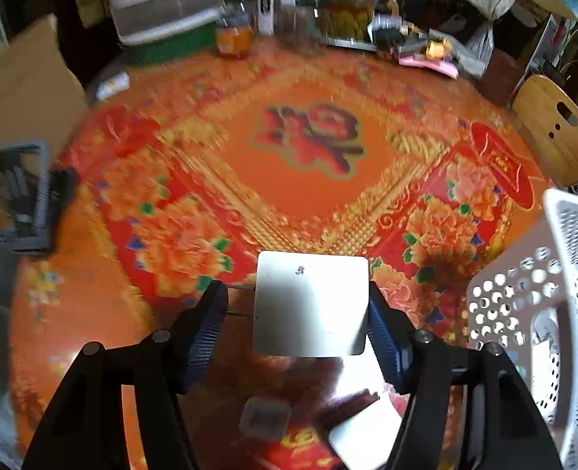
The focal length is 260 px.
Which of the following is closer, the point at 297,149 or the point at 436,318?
the point at 436,318

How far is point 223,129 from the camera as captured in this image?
0.914 ft

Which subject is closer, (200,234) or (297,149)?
(200,234)

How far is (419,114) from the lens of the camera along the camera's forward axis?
0.311 metres

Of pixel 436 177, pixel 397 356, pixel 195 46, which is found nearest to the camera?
pixel 397 356

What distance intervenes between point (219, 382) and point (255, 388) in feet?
0.090

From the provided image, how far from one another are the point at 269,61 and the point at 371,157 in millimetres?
262

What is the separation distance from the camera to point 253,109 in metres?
0.297

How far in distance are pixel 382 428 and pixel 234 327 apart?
13.1 cm

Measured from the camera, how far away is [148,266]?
7.98 inches

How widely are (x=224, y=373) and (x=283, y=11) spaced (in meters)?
0.545

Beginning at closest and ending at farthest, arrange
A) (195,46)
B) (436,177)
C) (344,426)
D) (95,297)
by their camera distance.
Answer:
1. (344,426)
2. (95,297)
3. (436,177)
4. (195,46)

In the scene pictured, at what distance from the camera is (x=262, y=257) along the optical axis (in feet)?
0.365

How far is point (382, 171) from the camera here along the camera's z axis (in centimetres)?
25.7

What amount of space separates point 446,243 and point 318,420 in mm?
199

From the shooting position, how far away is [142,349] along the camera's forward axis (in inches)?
2.52

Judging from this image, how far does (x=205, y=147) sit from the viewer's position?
265 mm

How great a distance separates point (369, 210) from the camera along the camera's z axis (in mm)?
234

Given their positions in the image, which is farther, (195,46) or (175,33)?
(195,46)

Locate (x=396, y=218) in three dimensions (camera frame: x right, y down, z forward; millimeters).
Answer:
(103, -15, 231)

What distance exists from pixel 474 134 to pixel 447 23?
68.2 centimetres

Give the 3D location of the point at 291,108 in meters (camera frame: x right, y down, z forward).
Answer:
(0.003, -0.162, 0.300)

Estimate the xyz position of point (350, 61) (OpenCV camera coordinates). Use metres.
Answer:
(0.110, -0.309, 0.374)
